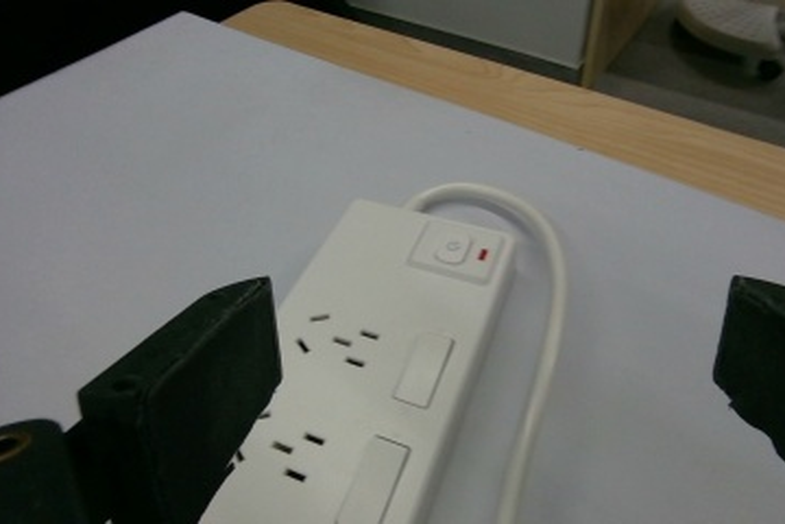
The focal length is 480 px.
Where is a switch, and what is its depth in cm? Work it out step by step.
Pixel: (382, 459)
Opposite edges: (353, 477), (391, 493)
Span in pixels = sqrt((391 - 353)^2 + (493 - 477)^2) = 41 px
Real span ≈ 1.4 cm
Depth = focal length * real span / span in pixels = 480 * 1.4 / 41 = 16.4 cm
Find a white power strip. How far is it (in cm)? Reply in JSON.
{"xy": [389, 308], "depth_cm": 19.6}
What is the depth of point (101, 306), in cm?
23.4
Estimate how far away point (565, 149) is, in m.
0.294
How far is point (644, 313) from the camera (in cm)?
21.9
